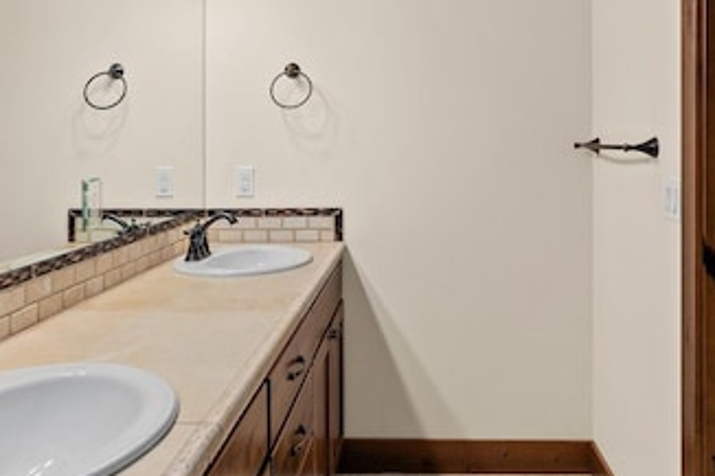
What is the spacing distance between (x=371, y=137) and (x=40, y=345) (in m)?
1.63

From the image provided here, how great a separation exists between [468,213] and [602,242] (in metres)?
0.53

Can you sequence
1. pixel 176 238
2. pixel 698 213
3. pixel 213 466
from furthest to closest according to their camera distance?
1. pixel 176 238
2. pixel 698 213
3. pixel 213 466

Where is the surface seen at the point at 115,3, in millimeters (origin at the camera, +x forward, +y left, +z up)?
(2157, 738, 722)

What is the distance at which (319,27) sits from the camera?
2.76m

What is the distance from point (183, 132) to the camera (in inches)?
103

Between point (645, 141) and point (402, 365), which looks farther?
point (402, 365)

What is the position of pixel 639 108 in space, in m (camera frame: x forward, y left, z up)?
(2.11, -0.88, 0.41)

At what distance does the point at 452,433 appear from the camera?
2873 mm

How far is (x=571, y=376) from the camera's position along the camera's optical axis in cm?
281

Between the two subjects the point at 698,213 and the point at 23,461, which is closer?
the point at 23,461

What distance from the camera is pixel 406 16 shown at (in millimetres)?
2733

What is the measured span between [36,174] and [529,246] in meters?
1.81

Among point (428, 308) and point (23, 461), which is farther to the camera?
point (428, 308)

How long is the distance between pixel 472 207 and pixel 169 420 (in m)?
1.97

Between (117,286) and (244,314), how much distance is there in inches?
23.3

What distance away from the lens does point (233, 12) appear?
2.78 meters

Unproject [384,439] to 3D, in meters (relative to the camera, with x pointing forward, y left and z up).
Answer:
(2.90, -0.12, -0.82)

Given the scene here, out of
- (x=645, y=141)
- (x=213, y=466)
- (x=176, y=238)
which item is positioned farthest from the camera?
(x=176, y=238)

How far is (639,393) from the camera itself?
2181 mm

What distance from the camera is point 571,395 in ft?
9.24

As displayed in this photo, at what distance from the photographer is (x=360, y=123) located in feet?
9.14

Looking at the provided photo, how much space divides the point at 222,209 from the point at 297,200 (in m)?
0.30
